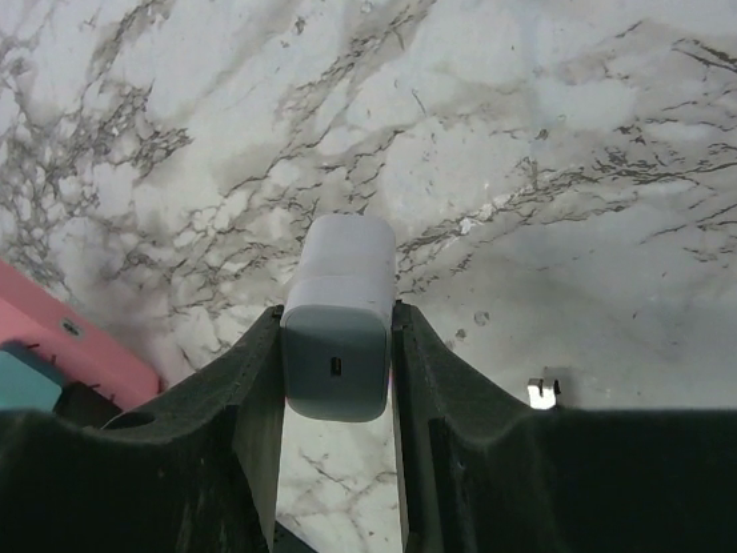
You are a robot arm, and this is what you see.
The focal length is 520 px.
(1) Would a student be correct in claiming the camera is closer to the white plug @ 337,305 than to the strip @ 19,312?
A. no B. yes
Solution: B
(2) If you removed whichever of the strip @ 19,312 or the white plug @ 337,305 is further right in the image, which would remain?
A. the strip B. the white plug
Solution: A
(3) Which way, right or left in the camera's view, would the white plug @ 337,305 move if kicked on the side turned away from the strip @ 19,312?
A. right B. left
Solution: B
